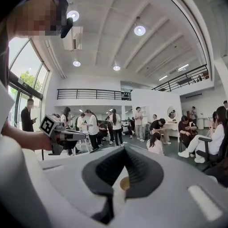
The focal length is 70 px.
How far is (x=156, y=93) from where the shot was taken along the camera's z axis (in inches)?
133.77

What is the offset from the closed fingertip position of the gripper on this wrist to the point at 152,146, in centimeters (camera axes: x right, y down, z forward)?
(80.4, 65.8, 111.6)

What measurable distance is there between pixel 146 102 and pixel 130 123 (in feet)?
5.758

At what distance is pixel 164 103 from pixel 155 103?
0.587 m

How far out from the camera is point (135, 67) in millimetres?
6036

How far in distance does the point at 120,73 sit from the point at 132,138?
6.247 metres

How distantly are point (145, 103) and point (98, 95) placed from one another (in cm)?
388.3

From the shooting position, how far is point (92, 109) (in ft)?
21.344

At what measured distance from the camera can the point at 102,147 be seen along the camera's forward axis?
290.7 centimetres

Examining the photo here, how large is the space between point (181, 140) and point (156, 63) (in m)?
7.142

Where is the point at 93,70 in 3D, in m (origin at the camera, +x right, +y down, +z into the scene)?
(-2.083, -4.151, 5.755)

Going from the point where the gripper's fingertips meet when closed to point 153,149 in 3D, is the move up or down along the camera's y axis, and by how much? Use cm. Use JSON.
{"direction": "down", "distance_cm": 71.3}

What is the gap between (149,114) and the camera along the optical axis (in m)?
3.878

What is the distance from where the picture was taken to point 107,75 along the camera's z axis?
6.048 meters

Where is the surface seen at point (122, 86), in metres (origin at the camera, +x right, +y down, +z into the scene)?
(0.934, -3.181, 7.282)

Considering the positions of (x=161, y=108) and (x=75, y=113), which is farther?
(x=75, y=113)

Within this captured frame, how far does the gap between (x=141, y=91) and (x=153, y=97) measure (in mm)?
1267

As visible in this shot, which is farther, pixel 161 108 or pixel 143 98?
pixel 143 98

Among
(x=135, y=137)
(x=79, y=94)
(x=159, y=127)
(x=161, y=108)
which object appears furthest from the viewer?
(x=79, y=94)

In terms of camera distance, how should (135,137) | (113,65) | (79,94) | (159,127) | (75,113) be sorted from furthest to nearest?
(75,113)
(113,65)
(79,94)
(135,137)
(159,127)

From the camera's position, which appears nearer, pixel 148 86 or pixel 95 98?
pixel 95 98

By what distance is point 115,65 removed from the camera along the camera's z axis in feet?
19.531

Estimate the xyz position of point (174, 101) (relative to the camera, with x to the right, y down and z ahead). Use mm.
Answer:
(2842, -592, 2380)

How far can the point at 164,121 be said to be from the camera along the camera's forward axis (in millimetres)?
2074

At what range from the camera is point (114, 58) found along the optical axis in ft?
16.746

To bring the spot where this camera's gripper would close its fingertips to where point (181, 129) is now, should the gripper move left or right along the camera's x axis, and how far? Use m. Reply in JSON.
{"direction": "right", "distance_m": 1.768}

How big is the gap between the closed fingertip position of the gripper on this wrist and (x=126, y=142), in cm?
350.4
